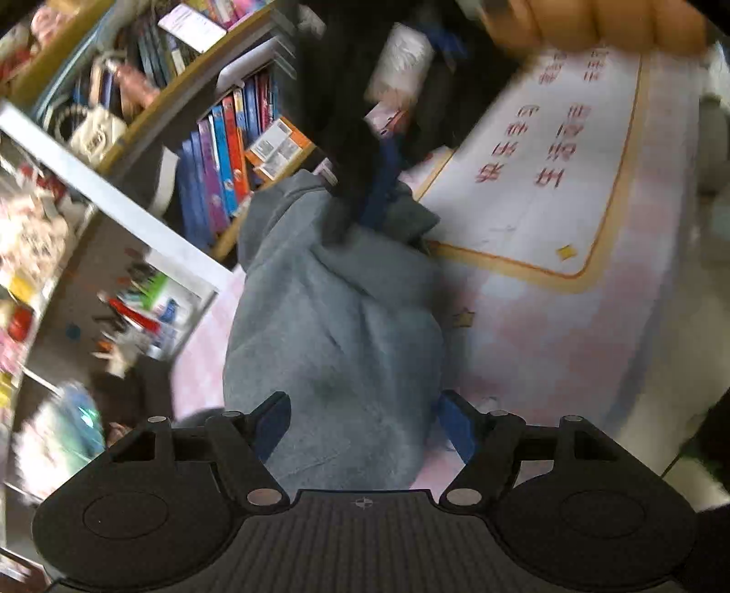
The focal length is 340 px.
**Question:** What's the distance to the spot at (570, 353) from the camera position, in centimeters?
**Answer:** 15.6 cm

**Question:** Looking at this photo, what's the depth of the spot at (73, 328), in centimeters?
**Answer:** 65.8 cm

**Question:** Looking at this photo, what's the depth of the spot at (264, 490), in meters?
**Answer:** 0.062 m

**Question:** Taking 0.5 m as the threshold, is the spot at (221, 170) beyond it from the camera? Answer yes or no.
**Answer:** Yes

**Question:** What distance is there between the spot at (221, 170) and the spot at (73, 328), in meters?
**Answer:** 0.586 m

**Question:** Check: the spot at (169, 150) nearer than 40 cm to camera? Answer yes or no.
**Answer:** No

